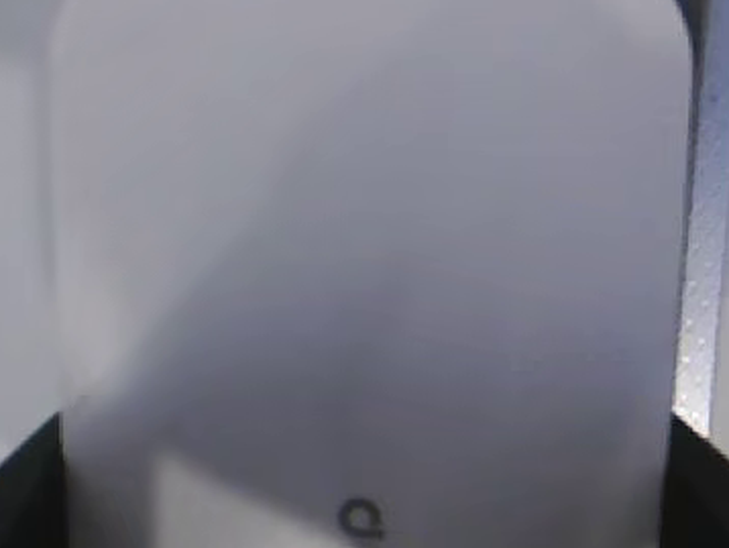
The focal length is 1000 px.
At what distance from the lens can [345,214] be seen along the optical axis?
0.100 metres

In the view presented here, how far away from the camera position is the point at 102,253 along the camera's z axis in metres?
0.101

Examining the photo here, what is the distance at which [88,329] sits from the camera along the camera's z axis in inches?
4.00

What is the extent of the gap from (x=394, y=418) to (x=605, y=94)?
3.9cm

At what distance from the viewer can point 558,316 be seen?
0.101 metres

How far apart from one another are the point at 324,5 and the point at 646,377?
0.162ft

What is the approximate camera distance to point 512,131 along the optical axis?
9.9cm

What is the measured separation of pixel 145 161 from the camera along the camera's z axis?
0.099 meters

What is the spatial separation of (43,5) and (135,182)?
0.044 meters

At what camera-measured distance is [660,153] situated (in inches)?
3.90

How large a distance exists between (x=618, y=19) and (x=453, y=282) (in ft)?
0.099

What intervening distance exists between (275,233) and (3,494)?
0.117 feet

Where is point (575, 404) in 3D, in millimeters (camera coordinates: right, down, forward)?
(22, 13, 102)

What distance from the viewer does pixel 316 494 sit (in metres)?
0.103

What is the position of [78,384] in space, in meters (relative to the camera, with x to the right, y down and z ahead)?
(-0.029, 0.011, 0.103)

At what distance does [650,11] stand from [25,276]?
0.091 m

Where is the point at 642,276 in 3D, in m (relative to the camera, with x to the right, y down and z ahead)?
(0.028, 0.000, 0.101)

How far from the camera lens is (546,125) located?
0.099 metres
